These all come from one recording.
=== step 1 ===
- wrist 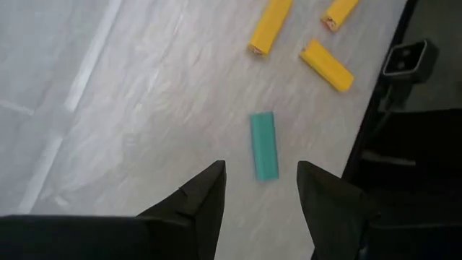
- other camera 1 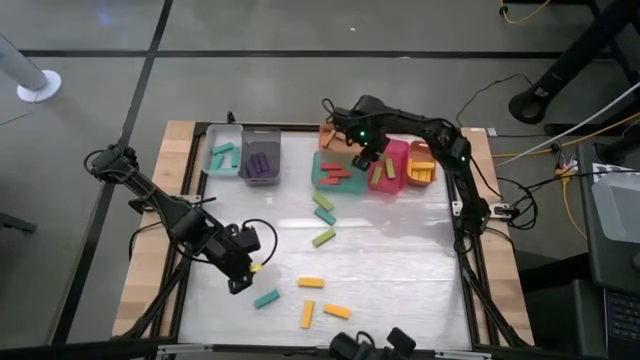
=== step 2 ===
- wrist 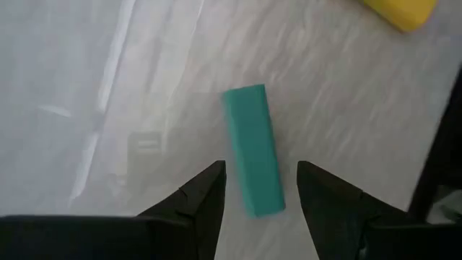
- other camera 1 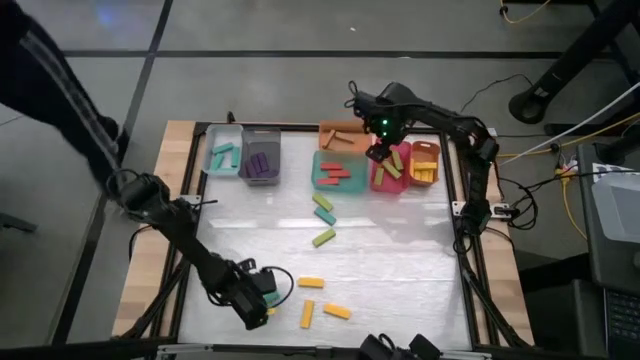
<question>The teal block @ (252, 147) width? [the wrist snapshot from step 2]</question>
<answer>approx. 2.4 centimetres</answer>
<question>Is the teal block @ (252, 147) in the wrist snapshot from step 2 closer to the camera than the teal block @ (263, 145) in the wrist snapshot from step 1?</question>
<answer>yes</answer>
